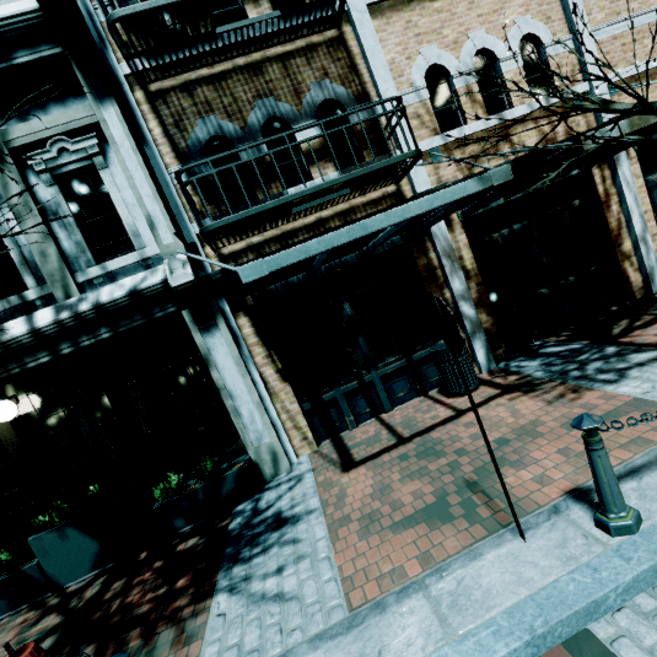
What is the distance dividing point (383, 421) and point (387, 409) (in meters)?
0.39

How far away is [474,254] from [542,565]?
5907 millimetres

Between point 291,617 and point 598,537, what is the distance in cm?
248

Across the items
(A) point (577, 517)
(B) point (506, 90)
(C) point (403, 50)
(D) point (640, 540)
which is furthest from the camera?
(C) point (403, 50)

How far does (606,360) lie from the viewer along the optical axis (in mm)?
5404

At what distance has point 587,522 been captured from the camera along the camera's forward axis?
2.79m

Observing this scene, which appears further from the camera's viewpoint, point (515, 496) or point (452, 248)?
point (452, 248)

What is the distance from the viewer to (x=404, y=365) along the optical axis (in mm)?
7198

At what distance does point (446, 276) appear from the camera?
7042 millimetres

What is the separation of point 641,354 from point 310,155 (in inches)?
231

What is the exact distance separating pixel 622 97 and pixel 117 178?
9275 mm

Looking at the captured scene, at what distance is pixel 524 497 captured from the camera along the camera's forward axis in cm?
338

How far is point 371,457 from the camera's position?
5597mm

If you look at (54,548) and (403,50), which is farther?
(403,50)

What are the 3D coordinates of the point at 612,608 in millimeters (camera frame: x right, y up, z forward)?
(1756, -1733, 2223)

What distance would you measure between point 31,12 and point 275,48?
10.6 ft

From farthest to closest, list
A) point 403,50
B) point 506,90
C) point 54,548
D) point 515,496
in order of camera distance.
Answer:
point 403,50
point 54,548
point 506,90
point 515,496

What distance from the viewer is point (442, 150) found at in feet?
23.3

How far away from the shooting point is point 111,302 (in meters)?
5.94

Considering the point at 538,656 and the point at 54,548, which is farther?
the point at 54,548

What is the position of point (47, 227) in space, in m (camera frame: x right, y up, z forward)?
(-4.05, 1.44, 6.07)

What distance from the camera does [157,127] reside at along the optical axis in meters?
6.50

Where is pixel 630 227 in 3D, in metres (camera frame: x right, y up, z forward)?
(6.01, 1.98, 7.56)
